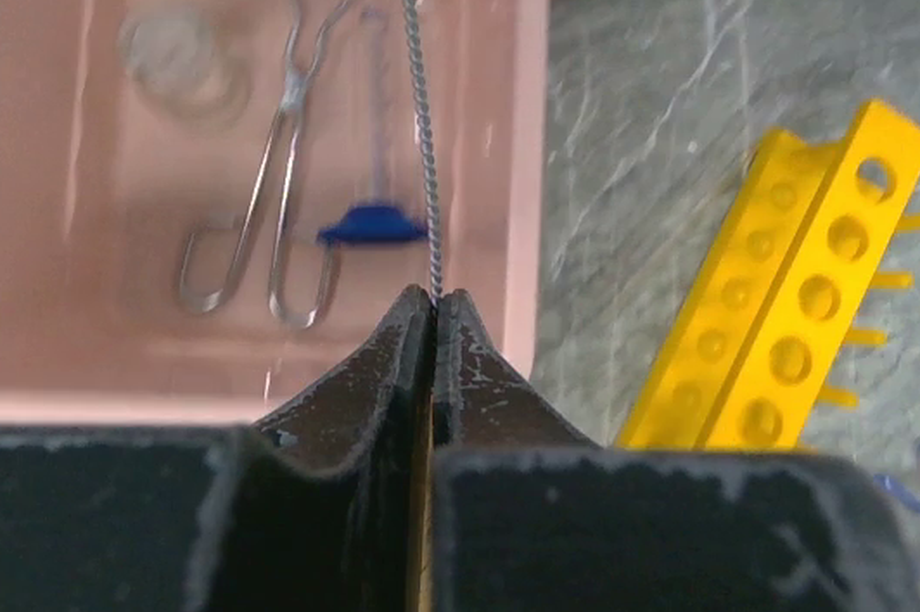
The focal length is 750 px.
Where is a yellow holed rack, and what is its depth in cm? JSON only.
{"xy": [734, 388], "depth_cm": 33.1}
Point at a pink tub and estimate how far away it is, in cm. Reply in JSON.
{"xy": [57, 184], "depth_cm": 33.1}
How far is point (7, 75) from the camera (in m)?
0.28
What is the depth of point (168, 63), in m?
0.31
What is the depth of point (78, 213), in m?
0.35
